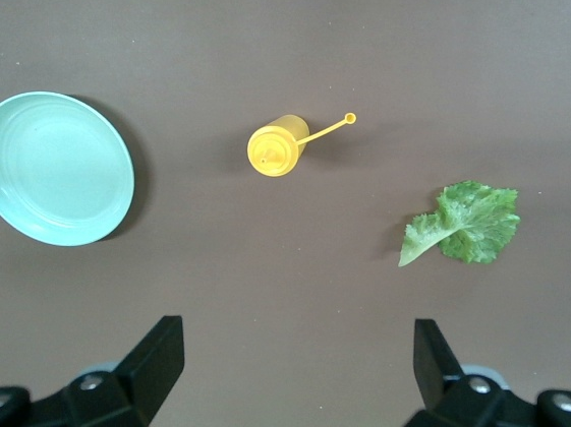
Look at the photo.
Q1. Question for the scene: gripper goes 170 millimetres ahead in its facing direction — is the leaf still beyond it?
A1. Yes.

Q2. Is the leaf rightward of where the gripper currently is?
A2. Yes.

